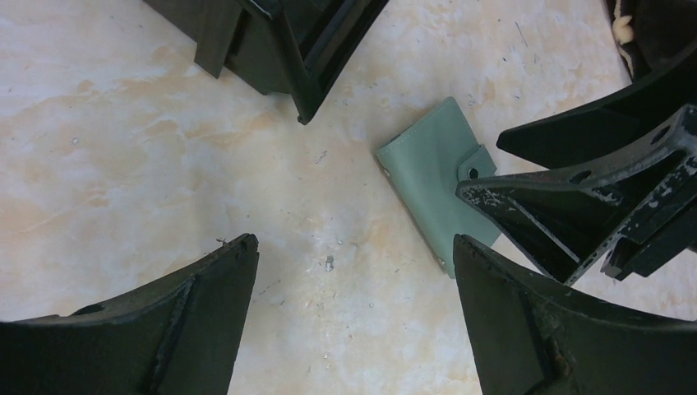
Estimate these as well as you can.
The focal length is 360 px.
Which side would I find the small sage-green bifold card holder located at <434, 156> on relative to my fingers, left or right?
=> right
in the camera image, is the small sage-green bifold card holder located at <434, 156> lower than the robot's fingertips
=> no
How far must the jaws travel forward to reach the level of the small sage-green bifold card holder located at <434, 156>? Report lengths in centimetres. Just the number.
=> 8.9
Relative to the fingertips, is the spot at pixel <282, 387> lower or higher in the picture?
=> lower
